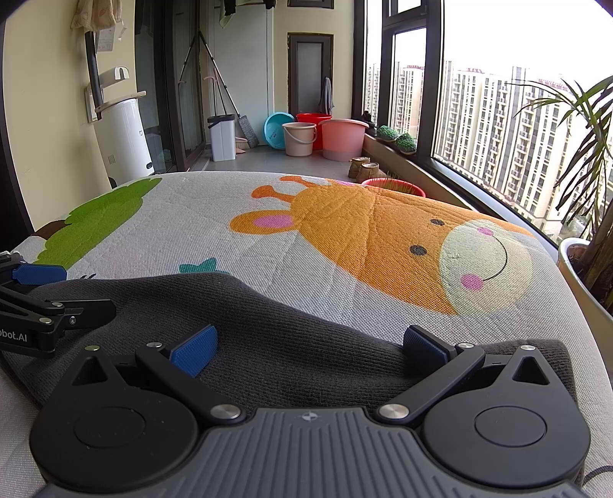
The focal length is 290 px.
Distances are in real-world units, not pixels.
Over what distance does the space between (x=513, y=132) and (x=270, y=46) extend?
2.239m

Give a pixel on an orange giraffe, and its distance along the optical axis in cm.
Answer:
[402,249], 22.9 cm

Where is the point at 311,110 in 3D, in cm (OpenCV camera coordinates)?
(1.7, -152.9, 259.1)

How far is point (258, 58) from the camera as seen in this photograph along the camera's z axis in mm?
2143

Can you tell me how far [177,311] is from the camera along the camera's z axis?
0.492 feet

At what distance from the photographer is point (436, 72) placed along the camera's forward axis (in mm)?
1225

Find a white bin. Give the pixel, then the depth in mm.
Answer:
[222,136], 2163 mm

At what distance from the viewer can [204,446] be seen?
0.045 meters

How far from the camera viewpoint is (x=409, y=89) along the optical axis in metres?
1.644

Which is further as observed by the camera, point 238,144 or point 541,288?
point 238,144

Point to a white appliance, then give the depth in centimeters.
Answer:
[126, 137], 58.3 centimeters

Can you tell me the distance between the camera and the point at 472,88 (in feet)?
3.549

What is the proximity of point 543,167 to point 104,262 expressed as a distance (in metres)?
1.380

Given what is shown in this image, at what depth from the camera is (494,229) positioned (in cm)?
25.5

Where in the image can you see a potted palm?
[589,235]

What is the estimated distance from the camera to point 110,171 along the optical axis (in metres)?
0.621

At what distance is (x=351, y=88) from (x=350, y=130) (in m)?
0.805

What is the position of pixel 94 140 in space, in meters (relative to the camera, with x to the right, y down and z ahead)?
(-0.646, -0.366, 0.619)

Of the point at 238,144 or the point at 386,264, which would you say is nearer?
the point at 386,264

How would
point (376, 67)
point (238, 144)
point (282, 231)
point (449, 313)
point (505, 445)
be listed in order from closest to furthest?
1. point (505, 445)
2. point (449, 313)
3. point (282, 231)
4. point (376, 67)
5. point (238, 144)

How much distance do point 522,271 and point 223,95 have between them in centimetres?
281.2
